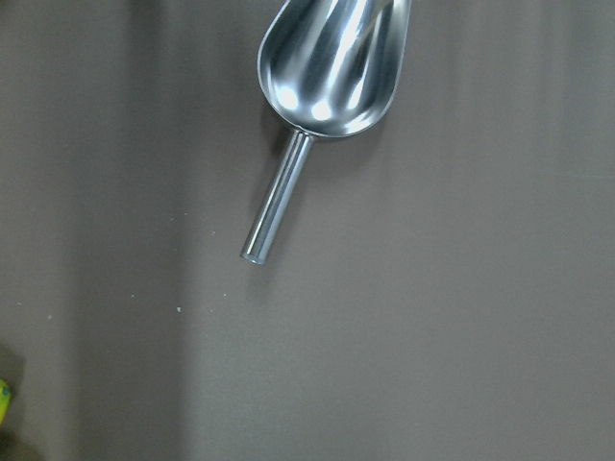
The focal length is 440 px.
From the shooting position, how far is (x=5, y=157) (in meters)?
0.329

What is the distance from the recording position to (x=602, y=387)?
382 mm

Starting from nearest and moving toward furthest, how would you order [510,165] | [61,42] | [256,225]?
[256,225]
[61,42]
[510,165]

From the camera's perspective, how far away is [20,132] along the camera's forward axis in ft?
1.079

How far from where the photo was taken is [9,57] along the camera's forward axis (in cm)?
32.5

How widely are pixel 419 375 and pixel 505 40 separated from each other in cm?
27.9

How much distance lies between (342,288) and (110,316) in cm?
18.2

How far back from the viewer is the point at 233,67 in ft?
1.108

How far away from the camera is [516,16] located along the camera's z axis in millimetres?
351

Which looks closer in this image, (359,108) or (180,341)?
(359,108)

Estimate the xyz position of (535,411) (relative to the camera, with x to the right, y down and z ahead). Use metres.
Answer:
(0.194, 0.156, 0.379)

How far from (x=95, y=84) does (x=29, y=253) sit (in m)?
0.137

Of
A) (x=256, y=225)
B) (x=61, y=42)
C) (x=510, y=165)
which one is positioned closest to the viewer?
(x=256, y=225)

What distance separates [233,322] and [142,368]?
0.080 meters

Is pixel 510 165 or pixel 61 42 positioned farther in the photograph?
pixel 510 165

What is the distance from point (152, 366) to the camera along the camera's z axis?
1.147 feet

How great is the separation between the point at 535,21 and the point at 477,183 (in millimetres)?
137

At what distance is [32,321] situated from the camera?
340 mm

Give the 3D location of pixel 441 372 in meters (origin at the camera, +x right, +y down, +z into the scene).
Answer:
(0.110, 0.119, 0.369)

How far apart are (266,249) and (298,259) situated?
0.200 ft

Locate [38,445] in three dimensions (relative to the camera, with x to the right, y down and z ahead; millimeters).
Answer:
(-212, 170, 347)

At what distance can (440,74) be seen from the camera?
350mm

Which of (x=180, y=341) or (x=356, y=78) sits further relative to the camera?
(x=180, y=341)
